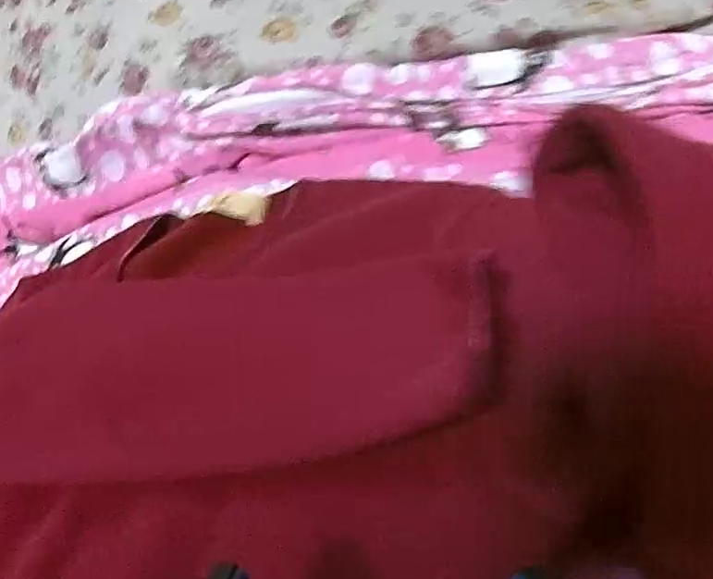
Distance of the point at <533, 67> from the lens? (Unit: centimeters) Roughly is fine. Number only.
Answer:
31
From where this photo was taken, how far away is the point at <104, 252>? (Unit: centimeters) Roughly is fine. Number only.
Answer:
34
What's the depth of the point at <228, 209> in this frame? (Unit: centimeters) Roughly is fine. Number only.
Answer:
32
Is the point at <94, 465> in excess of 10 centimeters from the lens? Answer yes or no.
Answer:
Yes
